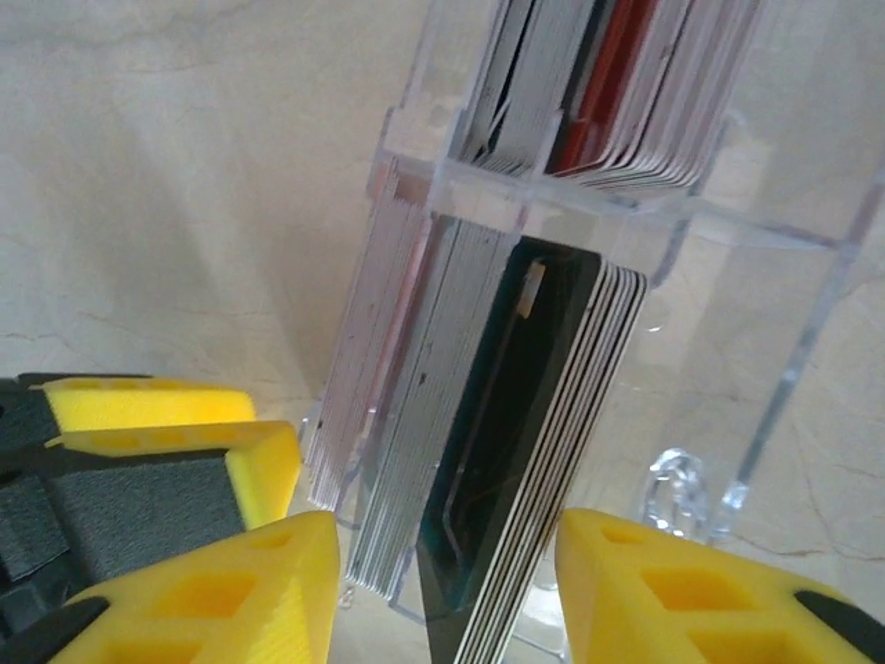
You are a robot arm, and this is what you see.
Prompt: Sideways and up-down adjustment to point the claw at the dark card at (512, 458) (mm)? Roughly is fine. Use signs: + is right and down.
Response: 12, -11

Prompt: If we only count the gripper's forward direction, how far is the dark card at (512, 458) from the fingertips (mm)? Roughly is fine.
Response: 8

